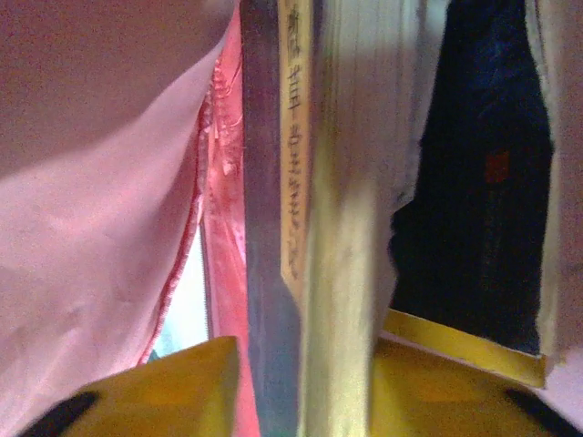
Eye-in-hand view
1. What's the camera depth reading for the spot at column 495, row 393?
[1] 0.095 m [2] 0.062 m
2
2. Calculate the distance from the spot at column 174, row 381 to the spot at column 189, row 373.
0.003 m
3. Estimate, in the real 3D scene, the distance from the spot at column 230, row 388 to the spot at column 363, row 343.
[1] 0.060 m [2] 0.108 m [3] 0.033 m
3
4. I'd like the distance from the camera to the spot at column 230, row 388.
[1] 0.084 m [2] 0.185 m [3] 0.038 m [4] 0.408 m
1
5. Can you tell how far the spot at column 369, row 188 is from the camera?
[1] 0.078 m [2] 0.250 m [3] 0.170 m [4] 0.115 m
1
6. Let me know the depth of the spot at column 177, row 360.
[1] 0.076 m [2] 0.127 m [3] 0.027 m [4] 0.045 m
1
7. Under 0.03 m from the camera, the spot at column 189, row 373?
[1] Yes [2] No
2
